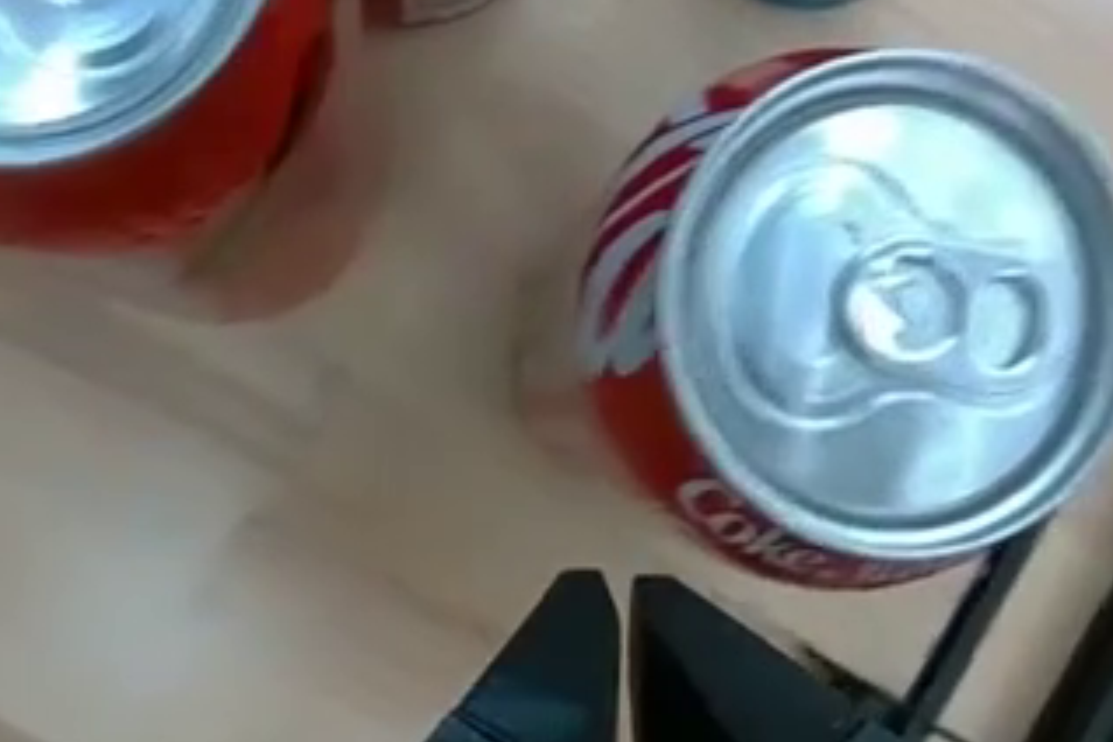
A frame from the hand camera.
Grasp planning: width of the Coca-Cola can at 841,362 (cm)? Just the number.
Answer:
6.1
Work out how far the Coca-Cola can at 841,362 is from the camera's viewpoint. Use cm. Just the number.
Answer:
11.8
